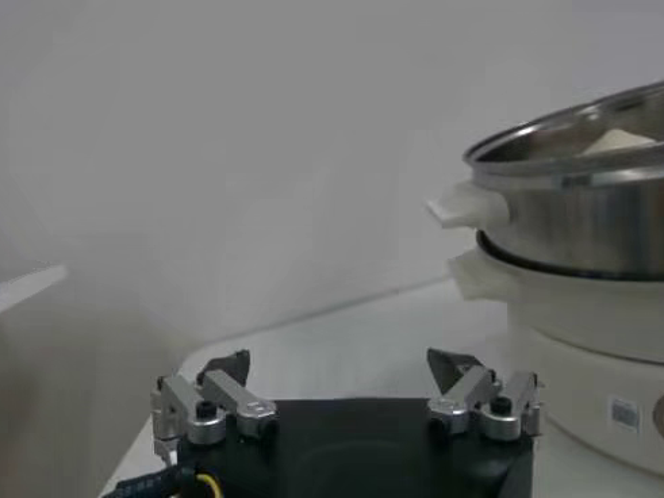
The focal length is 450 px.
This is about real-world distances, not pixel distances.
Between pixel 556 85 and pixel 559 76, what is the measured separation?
1.3 centimetres

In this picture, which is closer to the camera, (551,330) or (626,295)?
(626,295)

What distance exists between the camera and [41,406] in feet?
2.51

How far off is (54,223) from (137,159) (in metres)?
0.17

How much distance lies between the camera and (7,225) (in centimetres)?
67.7

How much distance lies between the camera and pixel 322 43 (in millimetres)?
616

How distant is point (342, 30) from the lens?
2.006 ft

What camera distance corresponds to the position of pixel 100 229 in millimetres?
681

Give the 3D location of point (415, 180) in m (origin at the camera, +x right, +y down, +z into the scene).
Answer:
(0.124, -0.102, 0.669)

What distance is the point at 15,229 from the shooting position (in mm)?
678

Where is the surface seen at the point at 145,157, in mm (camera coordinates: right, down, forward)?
(-279, -136, 653)

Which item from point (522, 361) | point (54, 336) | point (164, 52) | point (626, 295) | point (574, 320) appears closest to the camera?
point (626, 295)

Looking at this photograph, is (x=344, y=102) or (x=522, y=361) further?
(x=344, y=102)

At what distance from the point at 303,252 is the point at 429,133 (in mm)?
258

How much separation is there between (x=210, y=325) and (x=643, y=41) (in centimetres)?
75.5

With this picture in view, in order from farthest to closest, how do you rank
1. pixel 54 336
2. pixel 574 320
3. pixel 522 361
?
pixel 54 336
pixel 522 361
pixel 574 320

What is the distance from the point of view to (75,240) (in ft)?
2.25

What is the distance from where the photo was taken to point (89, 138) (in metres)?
0.64

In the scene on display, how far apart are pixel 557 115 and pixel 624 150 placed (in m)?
0.25

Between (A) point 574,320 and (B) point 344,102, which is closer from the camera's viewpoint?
(A) point 574,320

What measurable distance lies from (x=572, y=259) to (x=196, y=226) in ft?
1.79

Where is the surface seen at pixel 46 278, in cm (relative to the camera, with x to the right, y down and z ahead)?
(-37.7, 3.8, 56.9)

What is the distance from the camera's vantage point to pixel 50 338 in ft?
2.39
